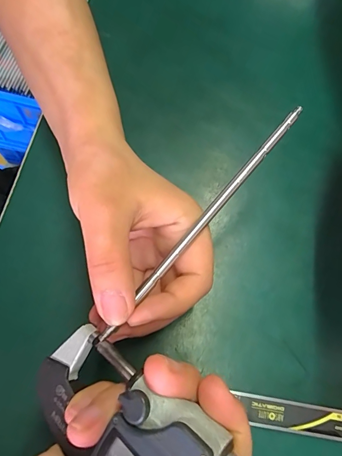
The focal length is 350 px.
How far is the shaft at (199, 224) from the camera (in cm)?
18.3
